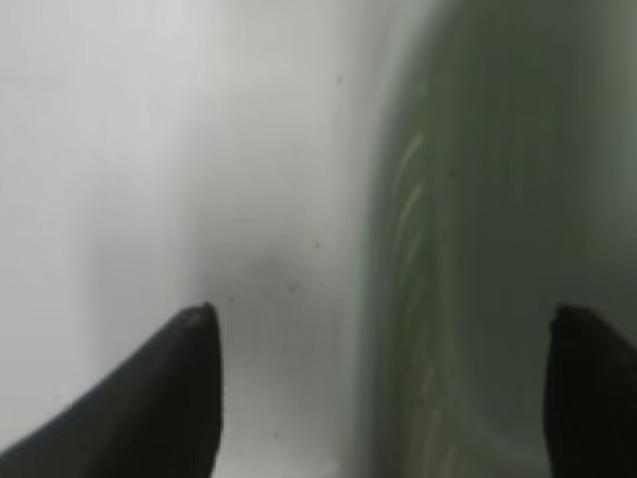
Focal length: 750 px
Looking through the camera, the surface at column 205, row 230 is about 158 mm away.
Out of the surface at column 530, row 85 and the surface at column 68, row 425, closest to the camera is the surface at column 68, row 425.
The depth of the surface at column 94, row 455 is 81 mm.
